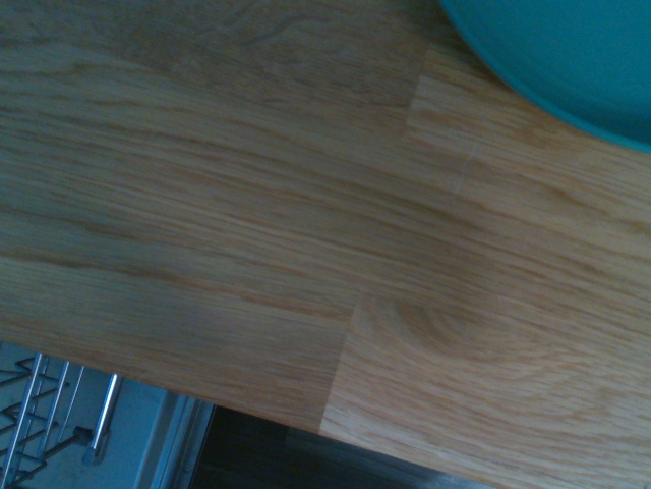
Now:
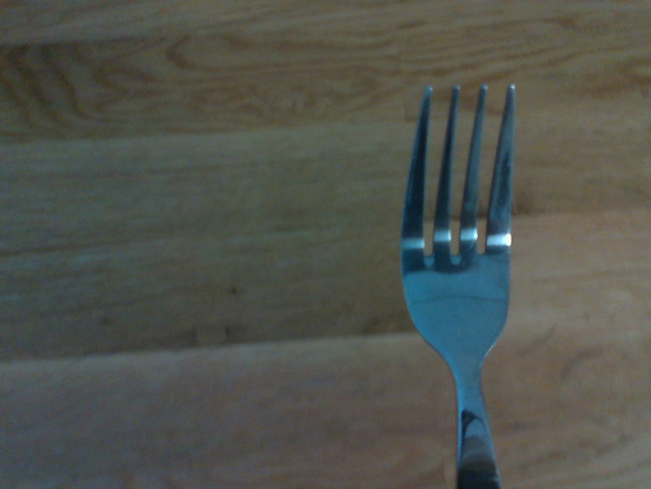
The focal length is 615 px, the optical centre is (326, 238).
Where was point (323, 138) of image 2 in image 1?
out of view
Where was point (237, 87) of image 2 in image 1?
out of view
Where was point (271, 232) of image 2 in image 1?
out of view
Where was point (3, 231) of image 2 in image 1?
out of view
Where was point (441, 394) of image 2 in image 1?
out of view
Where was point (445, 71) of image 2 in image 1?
out of view
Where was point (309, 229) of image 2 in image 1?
out of view
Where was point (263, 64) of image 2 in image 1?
out of view
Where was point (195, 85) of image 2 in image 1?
out of view
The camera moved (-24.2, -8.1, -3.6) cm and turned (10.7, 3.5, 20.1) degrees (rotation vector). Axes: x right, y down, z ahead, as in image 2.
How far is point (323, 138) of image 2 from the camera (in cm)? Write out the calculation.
In image 1: out of view, so can't triangulate
Estimated depth ≈ 27.1 cm
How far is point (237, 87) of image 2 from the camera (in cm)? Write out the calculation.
In image 1: out of view, so can't triangulate
Estimated depth ≈ 27.6 cm
